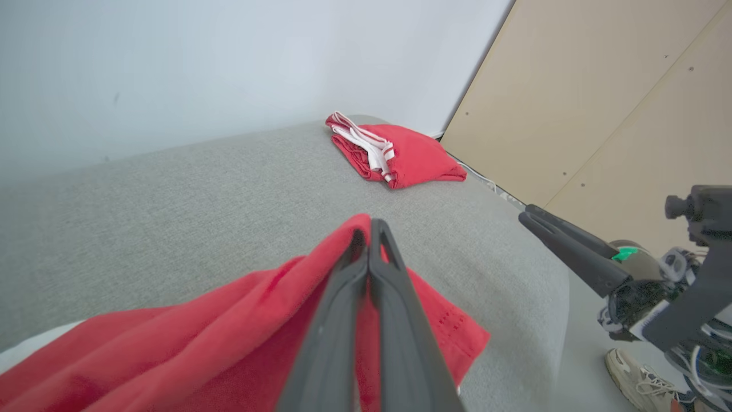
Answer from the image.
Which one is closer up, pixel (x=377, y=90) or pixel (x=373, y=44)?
pixel (x=373, y=44)
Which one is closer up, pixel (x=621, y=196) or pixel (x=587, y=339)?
pixel (x=587, y=339)
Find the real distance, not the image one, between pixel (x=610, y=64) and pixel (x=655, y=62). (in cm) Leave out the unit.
12.4
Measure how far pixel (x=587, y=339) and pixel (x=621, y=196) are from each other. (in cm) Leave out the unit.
60.8
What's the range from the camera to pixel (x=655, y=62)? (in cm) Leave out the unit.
85.2
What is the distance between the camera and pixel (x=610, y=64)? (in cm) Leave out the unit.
92.1
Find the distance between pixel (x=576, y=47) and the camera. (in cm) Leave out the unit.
96.1
